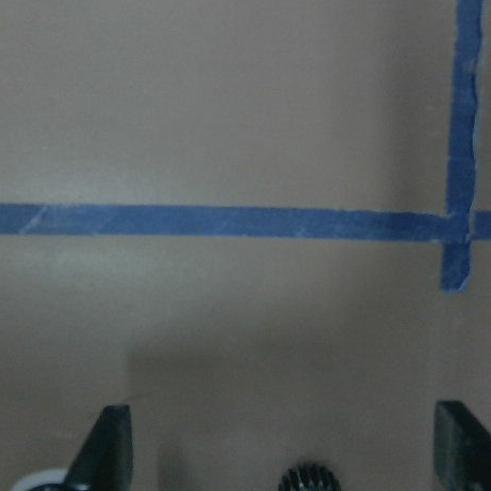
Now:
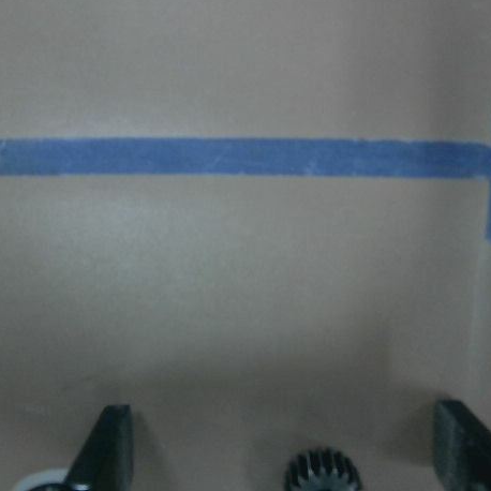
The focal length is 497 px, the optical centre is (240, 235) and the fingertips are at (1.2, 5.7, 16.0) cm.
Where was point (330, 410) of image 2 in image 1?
[316, 430]
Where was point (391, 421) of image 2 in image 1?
[367, 440]
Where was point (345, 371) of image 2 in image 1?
[328, 398]
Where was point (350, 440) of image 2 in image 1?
[332, 455]
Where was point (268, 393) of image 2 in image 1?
[264, 417]
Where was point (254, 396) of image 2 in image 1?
[252, 419]
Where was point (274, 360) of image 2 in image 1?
[269, 389]
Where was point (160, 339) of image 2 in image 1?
[172, 373]
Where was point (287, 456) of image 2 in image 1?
[280, 471]
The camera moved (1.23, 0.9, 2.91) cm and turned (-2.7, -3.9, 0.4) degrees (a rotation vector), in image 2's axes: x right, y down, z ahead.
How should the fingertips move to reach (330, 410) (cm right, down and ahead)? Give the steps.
Same point in image 1: (316, 430)
Lens distortion: small
Corrected for the turn = (316, 430) rotated by (2.7, 3.9, -0.4) degrees = (351, 405)
Disparity in x = 351 - 330 = 21 px
Pixels from centre = 351 - 240 = 111 px
Depth = (focal length * move right - pixels from centre * move ahead) / disparity = (497 * 1.23 - 111 * 2.91) / 21 = (611.31 - 323.01) / 21 = 288.3 / 21 = 13.7 cm
Right of the camera = (x - centre x) * depth / focal length = (330 - 240) * 13.7 / 497 = 2.5 cm
Down from the camera = (y - centre y) * depth / focal length = (410 - 235) * 13.7 / 497 = 4.8 cm
From the fingertips = (right, down, depth) - fingertips = (2.5, 4.8, 13.7) - (1.2, 5.7, 16.0) = (1.3, -0.9, -2.3) cm
If I closed now, would that point be between the fingertips? maybe
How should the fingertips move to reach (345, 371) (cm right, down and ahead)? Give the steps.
Same point in image 1: (328, 398)
Lens distortion: small
Corrected for the turn = (328, 398) rotated by (2.7, 3.9, -0.4) degrees = (363, 374)
Disparity in x = 363 - 345 = 18 px
Pixels from centre = 363 - 240 = 123 px
Depth = (focal length * move right - pixels from centre * move ahead) / disparity = (497 * 1.23 - 123 * 2.91) / 18 = (611.31 - 357.93) / 18 = 253.38 / 18 = 14.1 cm
Right of the camera = (x - centre x) * depth / focal length = (345 - 240) * 14.1 / 497 = 3.0 cm
Down from the camera = (y - centre y) * depth / focal length = (371 - 235) * 14.1 / 497 = 3.9 cm
From the fingertips = (right, down, depth) - fingertips = (3.0, 3.9, 14.1) - (1.2, 5.7, 16.0) = (1.8, -1.8, -1.9) cm
If I closed now, would that point be between the fingertips? no
